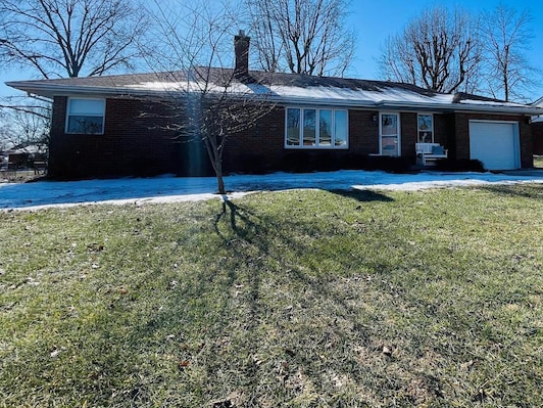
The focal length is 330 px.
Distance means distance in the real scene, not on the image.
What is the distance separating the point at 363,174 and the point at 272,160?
3315 millimetres

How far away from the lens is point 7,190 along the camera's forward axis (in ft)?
25.9

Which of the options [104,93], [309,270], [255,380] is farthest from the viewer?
[104,93]

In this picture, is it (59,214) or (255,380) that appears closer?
(255,380)

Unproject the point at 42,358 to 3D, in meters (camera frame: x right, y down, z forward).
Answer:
(-1.44, 0.97, 2.08)

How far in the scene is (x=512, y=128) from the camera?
14.8 metres

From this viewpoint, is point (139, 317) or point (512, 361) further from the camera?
point (139, 317)

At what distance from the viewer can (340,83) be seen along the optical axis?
1599cm

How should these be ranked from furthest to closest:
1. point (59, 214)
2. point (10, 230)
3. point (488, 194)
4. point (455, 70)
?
point (455, 70)
point (488, 194)
point (59, 214)
point (10, 230)

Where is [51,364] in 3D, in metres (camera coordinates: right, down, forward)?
(-1.34, 0.98, 2.03)

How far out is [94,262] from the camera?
3.59 meters

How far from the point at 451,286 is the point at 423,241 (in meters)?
1.21

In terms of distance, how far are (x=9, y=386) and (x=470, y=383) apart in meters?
2.59

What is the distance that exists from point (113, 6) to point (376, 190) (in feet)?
86.3

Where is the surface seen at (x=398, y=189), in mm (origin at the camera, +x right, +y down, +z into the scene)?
(2886, -328, 7562)

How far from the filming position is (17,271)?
3341 mm

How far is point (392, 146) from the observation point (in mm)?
13532

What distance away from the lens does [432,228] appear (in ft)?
15.4

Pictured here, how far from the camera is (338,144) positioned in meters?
12.9

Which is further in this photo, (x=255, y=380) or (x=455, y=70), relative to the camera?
(x=455, y=70)

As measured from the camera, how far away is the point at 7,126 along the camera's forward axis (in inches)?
967

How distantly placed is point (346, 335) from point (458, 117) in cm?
1421

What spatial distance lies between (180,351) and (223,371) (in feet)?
1.16
